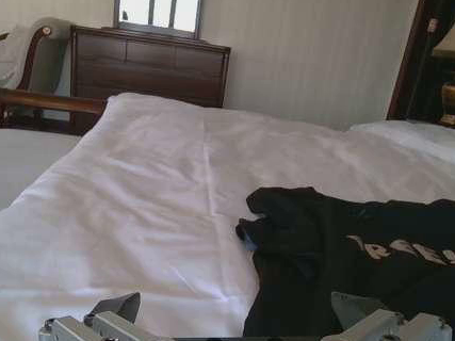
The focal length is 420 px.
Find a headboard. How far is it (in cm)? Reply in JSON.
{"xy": [116, 61], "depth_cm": 307.2}
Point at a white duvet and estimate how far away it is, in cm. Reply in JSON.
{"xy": [137, 210], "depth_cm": 60.2}
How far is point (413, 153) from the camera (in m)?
1.366
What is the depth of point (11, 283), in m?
0.401
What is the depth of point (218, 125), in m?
1.307
